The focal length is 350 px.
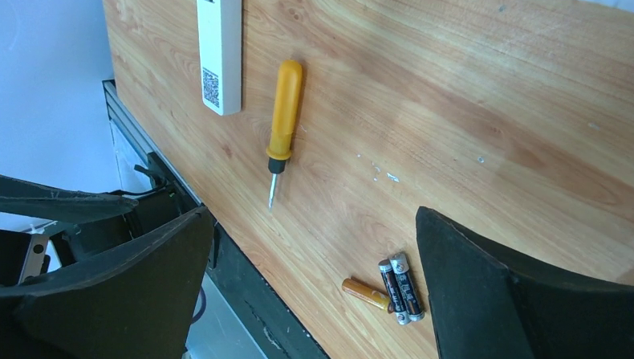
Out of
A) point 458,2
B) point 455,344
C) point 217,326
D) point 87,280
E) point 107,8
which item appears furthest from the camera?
point 217,326

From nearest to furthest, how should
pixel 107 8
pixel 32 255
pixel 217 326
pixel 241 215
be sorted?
pixel 32 255 → pixel 241 215 → pixel 107 8 → pixel 217 326

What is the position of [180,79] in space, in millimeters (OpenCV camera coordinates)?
(-151, -110, 377)

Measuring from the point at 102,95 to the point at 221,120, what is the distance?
43.2 cm

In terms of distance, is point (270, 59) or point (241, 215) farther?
point (241, 215)

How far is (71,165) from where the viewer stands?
664mm

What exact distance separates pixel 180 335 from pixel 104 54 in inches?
24.99

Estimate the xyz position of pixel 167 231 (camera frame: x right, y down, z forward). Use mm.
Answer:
(-49, 17, 112)

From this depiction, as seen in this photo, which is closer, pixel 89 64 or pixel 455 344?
pixel 455 344

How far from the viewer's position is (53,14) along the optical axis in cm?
50.5

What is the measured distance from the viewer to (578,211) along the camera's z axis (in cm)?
14.0

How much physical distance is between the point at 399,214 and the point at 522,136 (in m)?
0.08

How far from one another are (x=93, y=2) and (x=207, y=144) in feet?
1.19

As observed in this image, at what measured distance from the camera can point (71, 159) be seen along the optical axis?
0.66m

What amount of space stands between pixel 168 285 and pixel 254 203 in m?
0.24

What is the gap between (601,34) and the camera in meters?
0.12

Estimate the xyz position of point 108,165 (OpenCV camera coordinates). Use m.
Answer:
(-0.440, -0.031, 0.718)

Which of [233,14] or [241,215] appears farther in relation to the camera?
[241,215]

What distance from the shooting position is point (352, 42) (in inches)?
7.64

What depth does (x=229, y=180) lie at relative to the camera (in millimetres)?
366

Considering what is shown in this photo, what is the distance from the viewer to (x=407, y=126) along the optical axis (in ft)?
0.61

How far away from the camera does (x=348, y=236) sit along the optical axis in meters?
0.25

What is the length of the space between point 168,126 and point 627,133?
0.45 m
